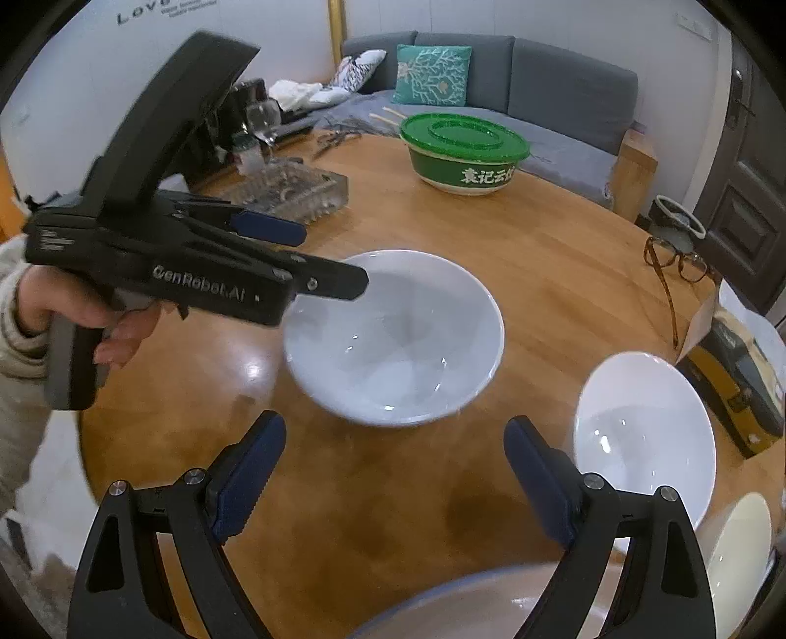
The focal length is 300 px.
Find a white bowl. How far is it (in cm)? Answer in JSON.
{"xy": [407, 353], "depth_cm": 21.2}
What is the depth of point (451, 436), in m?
0.18
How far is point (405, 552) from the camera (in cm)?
13.7
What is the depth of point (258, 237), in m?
0.19
